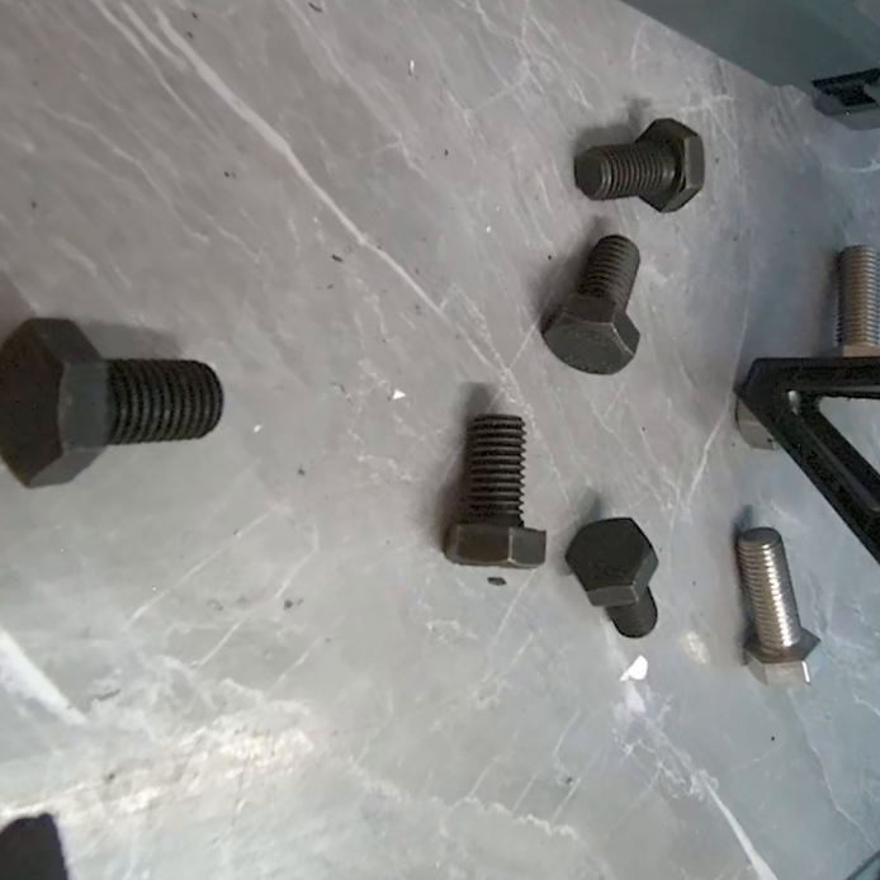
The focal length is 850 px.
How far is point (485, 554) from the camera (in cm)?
19.5
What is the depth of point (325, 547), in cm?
18.5
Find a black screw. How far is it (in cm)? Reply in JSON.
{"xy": [71, 401], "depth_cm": 12.7}
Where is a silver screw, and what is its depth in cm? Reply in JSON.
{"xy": [781, 643], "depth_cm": 30.2}
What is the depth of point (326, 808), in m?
0.19
